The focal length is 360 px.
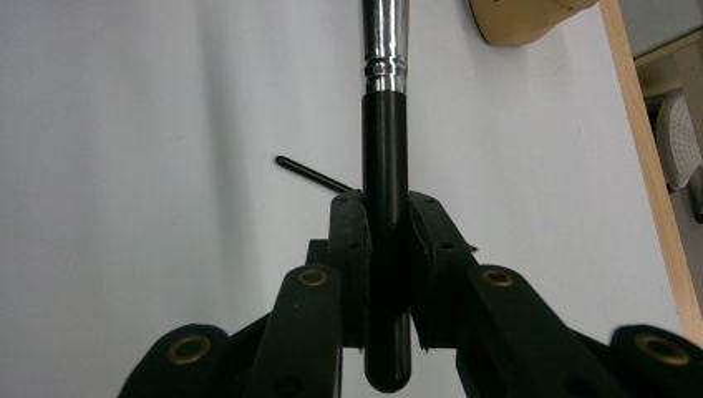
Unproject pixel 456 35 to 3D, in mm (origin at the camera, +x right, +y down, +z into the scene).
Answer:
(84, -129, 283)

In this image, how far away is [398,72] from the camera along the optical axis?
8.0 cm

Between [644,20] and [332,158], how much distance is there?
1.441m

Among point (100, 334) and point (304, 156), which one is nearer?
point (100, 334)

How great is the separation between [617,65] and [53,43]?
53.1cm

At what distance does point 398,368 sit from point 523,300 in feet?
0.121

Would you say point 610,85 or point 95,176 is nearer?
point 95,176

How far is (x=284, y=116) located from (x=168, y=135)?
0.203 feet

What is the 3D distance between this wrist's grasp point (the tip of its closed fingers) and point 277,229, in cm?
9.5

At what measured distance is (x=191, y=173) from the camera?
0.179 meters

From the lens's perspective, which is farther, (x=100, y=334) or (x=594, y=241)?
(x=594, y=241)

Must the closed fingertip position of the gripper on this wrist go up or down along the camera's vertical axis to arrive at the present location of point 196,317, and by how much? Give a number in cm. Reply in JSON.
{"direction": "down", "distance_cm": 4.9}

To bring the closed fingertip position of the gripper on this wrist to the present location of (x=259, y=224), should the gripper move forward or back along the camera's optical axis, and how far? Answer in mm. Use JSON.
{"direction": "forward", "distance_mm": 77}

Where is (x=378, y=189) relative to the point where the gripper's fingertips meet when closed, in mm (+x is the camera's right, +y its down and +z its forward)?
(-3, -9, -32)

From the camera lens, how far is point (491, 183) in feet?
0.887

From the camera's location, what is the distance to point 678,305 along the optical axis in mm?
387

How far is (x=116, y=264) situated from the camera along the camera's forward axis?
6.24 inches

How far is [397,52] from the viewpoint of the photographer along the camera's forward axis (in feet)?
0.263

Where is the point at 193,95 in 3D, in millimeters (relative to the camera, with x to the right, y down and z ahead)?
(-82, -54, 186)

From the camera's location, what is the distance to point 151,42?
7.16 inches

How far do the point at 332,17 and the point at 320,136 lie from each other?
8.4cm

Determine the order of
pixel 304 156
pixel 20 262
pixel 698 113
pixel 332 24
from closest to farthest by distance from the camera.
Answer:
1. pixel 20 262
2. pixel 304 156
3. pixel 332 24
4. pixel 698 113

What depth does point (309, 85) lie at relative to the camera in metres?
0.217

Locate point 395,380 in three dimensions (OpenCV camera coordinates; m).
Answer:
(0.011, 0.043, 0.085)

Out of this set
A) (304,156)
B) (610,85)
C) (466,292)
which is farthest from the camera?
(610,85)

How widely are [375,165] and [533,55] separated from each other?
31.3cm

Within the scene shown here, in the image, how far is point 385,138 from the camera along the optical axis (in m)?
0.080
